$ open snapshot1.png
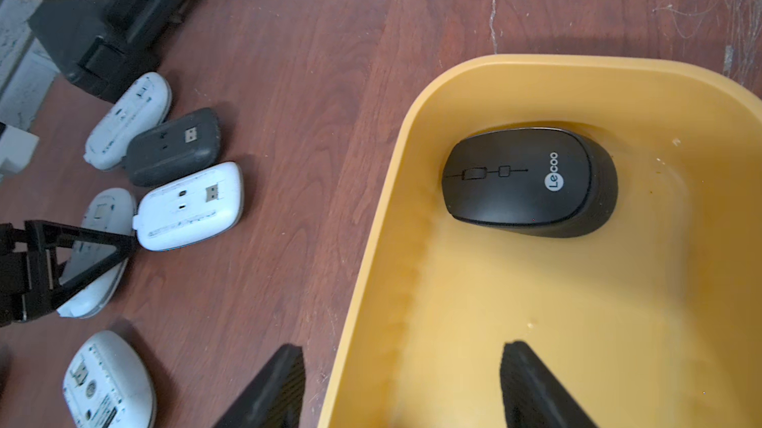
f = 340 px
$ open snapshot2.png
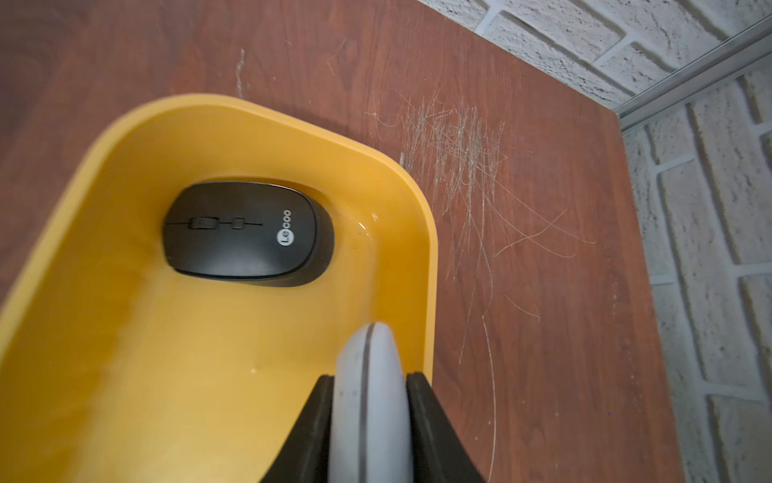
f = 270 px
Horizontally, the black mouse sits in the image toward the left.
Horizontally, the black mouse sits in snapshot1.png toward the right.
